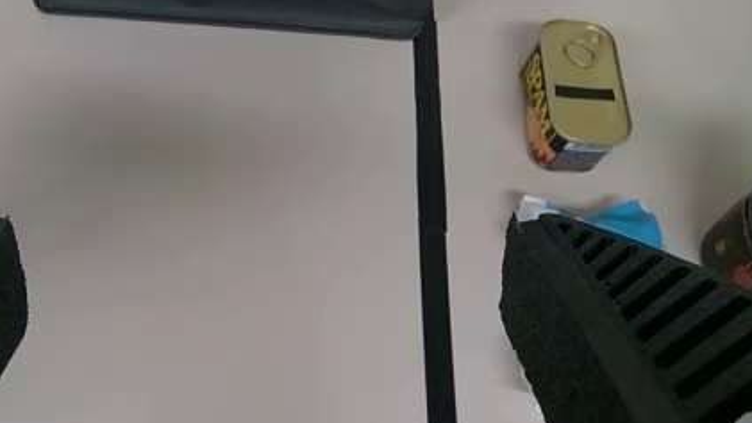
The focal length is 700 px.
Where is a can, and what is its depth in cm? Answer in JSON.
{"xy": [572, 75], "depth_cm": 48.2}
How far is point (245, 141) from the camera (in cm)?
49.2
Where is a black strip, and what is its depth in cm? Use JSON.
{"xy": [429, 131], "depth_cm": 50.6}
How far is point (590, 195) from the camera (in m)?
0.494
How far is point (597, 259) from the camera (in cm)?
9.9
